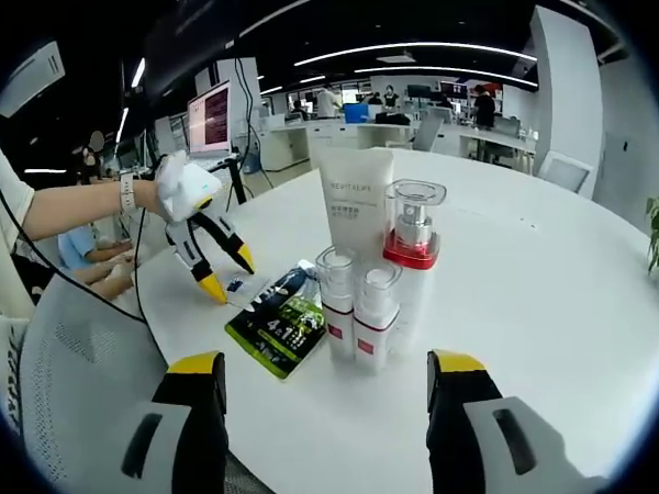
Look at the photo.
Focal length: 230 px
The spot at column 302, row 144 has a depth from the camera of 3507 mm.
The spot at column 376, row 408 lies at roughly 167 mm from the camera.
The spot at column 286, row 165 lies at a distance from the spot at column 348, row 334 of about 3721 mm.
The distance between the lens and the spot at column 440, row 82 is 3428 mm.
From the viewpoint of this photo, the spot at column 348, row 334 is 182 mm away.
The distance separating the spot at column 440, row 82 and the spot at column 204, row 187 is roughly 5153 mm.
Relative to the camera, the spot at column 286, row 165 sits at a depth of 3556 mm.
